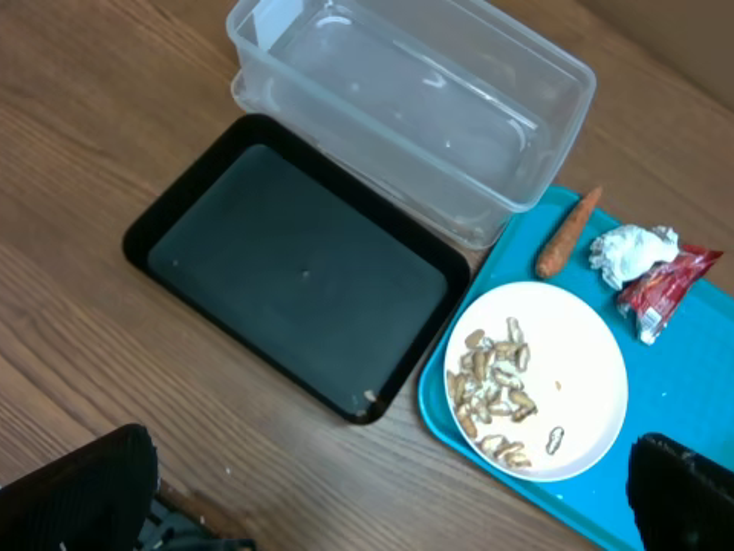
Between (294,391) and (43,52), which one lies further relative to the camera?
(43,52)

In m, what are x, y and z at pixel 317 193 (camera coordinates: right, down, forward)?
(-0.049, -0.082, 0.503)

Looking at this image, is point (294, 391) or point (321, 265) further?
point (321, 265)

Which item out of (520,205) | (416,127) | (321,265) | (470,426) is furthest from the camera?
(416,127)

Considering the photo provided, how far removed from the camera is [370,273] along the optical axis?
1.598ft

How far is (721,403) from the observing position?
0.503m

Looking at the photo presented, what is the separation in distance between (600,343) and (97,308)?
47.2 cm

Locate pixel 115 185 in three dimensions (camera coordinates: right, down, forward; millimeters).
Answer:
(-236, -84, 478)

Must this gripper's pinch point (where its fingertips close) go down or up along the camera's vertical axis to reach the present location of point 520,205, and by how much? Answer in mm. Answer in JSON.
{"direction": "up", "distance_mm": 94}

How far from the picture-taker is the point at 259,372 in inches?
17.64

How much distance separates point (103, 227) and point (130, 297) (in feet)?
0.238

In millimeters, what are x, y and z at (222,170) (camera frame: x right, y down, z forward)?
(-141, -102, 494)

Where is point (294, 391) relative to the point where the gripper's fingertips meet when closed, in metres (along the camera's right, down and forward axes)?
(-0.069, 0.069, 0.353)

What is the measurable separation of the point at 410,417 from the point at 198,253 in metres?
0.248

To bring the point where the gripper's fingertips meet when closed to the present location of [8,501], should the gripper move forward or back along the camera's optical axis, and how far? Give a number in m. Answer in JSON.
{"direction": "back", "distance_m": 0.029}

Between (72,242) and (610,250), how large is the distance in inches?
20.37

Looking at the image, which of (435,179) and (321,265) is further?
(321,265)

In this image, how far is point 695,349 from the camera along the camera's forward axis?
0.517m

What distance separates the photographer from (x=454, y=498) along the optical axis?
0.441 meters

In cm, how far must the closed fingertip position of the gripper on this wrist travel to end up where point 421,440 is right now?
37.7

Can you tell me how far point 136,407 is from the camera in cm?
42.7

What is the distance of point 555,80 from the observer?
493 millimetres

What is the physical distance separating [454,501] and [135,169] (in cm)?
43.0

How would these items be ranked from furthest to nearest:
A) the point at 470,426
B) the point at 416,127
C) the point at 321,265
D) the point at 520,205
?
the point at 416,127 → the point at 321,265 → the point at 470,426 → the point at 520,205

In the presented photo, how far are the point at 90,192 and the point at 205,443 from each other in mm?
254

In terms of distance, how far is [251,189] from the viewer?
19.48 inches

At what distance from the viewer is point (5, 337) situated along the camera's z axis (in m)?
0.428
